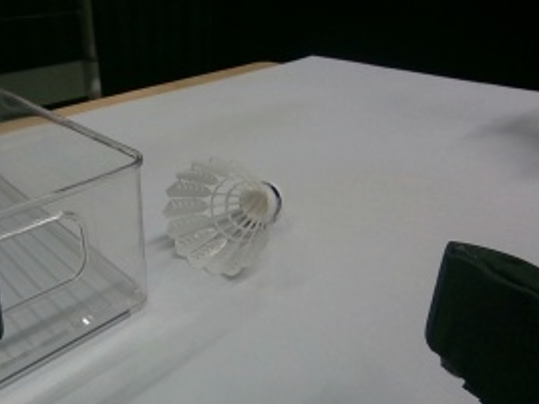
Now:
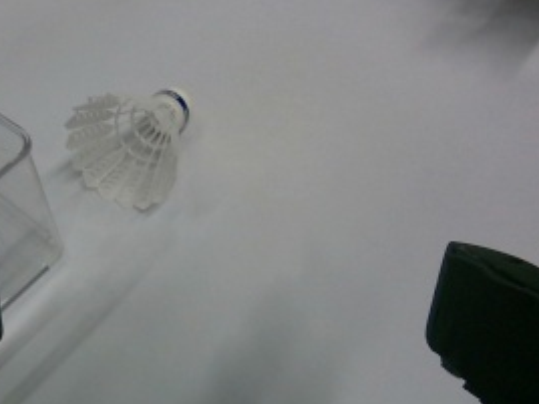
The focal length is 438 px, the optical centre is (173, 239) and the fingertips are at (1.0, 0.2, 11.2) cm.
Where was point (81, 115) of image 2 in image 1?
[182, 184]
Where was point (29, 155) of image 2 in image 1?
[138, 169]
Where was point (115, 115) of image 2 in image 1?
[212, 194]
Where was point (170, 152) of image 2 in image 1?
[260, 234]
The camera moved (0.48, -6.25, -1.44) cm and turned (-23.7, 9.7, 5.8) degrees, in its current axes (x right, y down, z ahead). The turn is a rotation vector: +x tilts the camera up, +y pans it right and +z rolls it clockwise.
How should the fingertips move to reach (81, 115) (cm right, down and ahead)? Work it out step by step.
Match in image 1: (182, 184)
Lens distortion: small
With the camera's turn undone = (182, 184) rotated by (23.7, -9.7, -5.8) degrees = (85, -22)
Parallax in y = -22 − 115 = -137 px
Pixels from centre = -22 − 239 = -261 px
Depth = (focal length × move down − pixels from centre × move ahead) / parallax = (438 × (-6.25) − (-261) × (-1.44)) / (-137) = (-2737.5 − 375.84) / (-137) = -3113.34 / (-137) = 22.7 cm
Right of the camera = (x − centre x) × depth / focal length = (81 − 173) × 22.7 / 438 = -4.8 cm
Down from the camera = (y − centre y) × depth / focal length = (115 − 239) × 22.7 / 438 = -6.4 cm
Offset = (right, down, depth) − fingertips = (-4.8, -6.4, 22.7) − (1.0, 0.2, 11.2) = (-5.8, -6.6, 11.5) cm
Between the fingers? no
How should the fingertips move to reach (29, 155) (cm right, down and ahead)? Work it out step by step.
Match in image 1: (138, 169)
Lens distortion: small
With the camera's turn undone = (138, 169) rotated by (23.7, -9.7, -5.8) degrees = (28, -40)
Parallax in y = -40 − 155 = -195 px
Pixels from centre = -40 − 239 = -279 px
Depth = (focal length × move down − pixels from centre × move ahead) / parallax = (438 × (-6.25) − (-279) × (-1.44)) / (-195) = (-2737.5 − 401.76) / (-195) = -3139.26 / (-195) = 16.1 cm
Right of the camera = (x − centre x) × depth / focal length = (29 − 173) × 16.1 / 438 = -5.3 cm
Down from the camera = (y − centre y) × depth / focal length = (155 − 239) × 16.1 / 438 = -3.1 cm
Offset = (right, down, depth) − fingertips = (-5.3, -3.1, 16.1) − (1.0, 0.2, 11.2) = (-6.3, -3.3, 4.9) cm
Between the fingers? no
